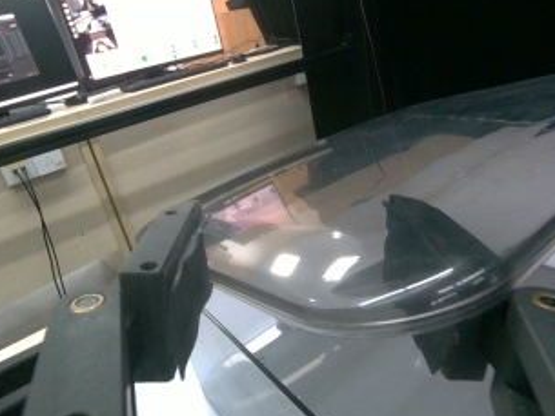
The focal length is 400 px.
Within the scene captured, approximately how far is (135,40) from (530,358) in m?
1.715

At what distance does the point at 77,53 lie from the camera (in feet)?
4.648

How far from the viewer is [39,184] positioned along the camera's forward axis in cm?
115.4

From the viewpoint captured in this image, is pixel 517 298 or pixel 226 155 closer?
pixel 517 298

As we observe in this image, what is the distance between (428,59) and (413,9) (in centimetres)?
15.8

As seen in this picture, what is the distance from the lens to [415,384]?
0.689 ft

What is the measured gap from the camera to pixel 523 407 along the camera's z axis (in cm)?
6.6

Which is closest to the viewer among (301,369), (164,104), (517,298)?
(517,298)

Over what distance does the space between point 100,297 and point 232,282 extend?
0.168 feet

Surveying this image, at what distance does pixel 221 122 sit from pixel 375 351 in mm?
1373

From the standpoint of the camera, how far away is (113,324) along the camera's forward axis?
0.198ft

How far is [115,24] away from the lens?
1464mm

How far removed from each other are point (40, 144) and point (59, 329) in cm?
93.6

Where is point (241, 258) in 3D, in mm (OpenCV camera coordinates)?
(-13, 17, 134)

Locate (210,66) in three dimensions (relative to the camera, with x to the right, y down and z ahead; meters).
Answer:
(-0.273, -0.574, 1.582)

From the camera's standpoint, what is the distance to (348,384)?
21.7 centimetres

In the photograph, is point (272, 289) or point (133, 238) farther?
point (133, 238)

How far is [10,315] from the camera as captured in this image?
5.051 ft

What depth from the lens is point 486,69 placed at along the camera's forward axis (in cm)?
118.6

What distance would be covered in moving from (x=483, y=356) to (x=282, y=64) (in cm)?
120.8

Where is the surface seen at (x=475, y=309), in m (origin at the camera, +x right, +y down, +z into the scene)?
(0.035, 0.018, 0.071)

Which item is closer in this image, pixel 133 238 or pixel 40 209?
pixel 40 209

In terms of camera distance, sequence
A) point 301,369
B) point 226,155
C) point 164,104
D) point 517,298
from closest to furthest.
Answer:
1. point 517,298
2. point 301,369
3. point 164,104
4. point 226,155
